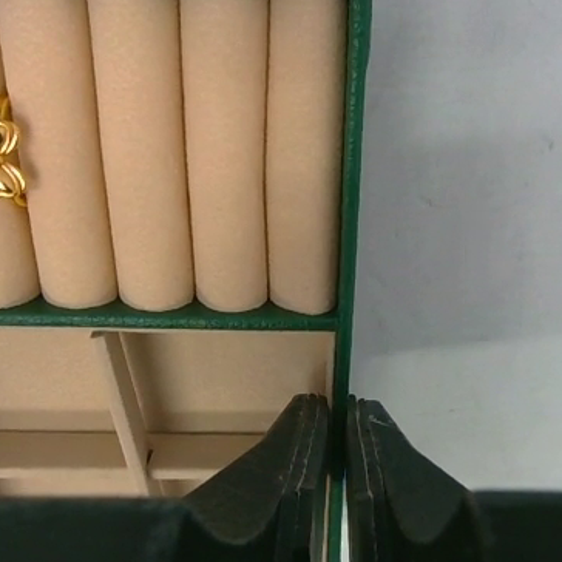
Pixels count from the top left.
1. Quick check: is the green tray near (357, 165) more than 20 millimeters away from the fingertips on the gripper, as the crow flies?
yes
2. To get to the green tray near (357, 165), must the rolls move right or left in the picture?
right
